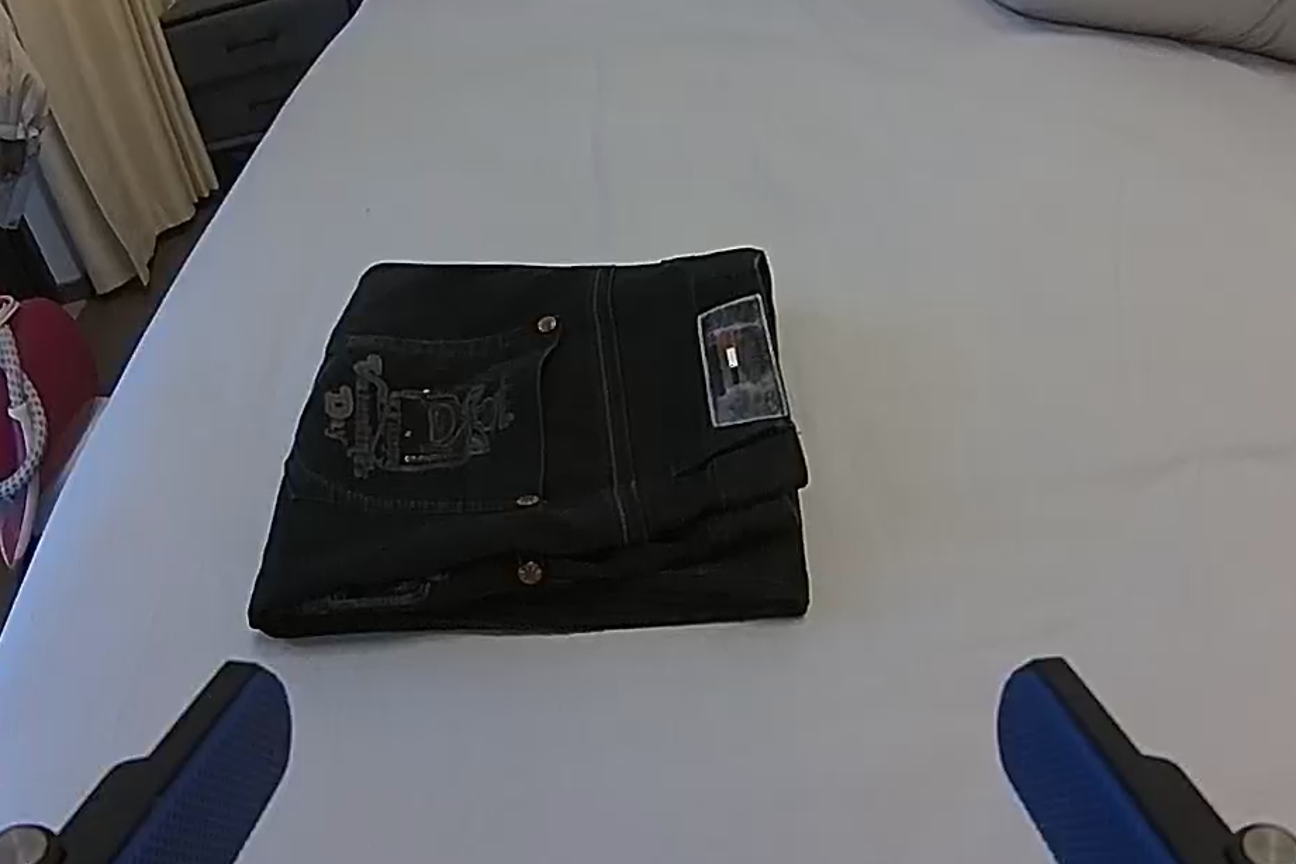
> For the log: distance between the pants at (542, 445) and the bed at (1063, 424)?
approximately 29 centimetres
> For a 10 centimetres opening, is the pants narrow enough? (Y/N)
N
